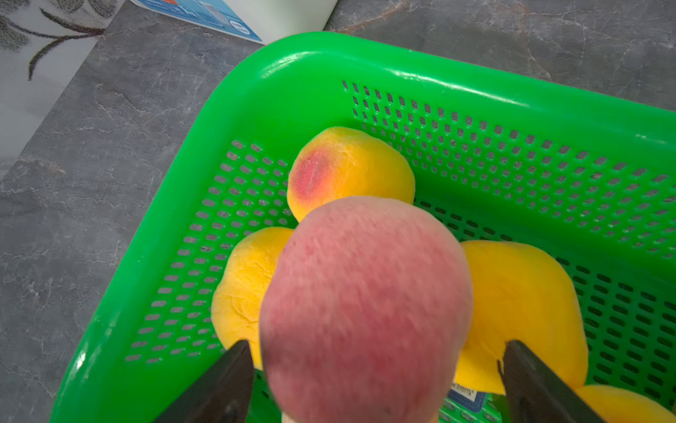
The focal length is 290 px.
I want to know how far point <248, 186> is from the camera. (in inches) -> 7.6in
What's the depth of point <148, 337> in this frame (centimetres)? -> 18.0cm
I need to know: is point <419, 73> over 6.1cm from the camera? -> yes
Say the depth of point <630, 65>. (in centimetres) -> 18.1cm
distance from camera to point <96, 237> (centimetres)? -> 33.7cm
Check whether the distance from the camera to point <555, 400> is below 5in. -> yes
